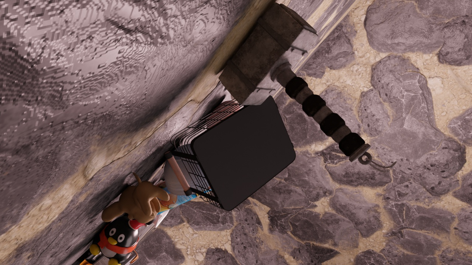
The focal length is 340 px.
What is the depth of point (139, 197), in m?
0.64
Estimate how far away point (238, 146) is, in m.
0.66
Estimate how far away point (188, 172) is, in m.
0.78
